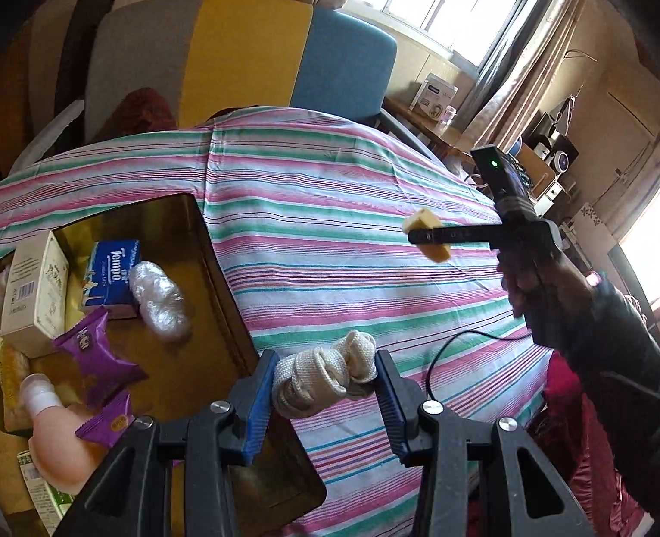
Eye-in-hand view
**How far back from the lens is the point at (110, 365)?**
~12.7 cm

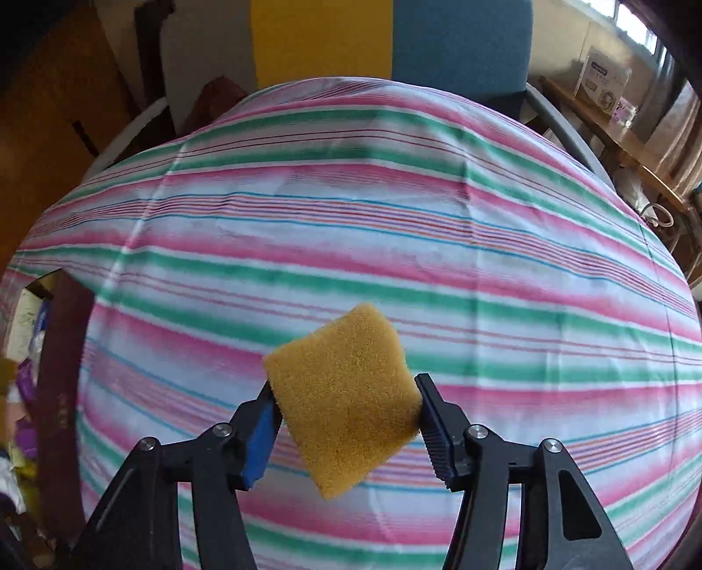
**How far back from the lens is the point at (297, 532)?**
~12.2 cm

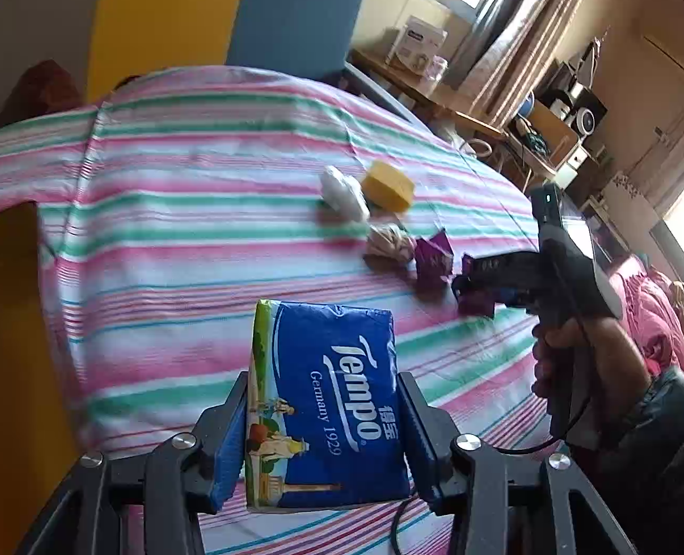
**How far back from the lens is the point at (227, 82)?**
~38.5 cm

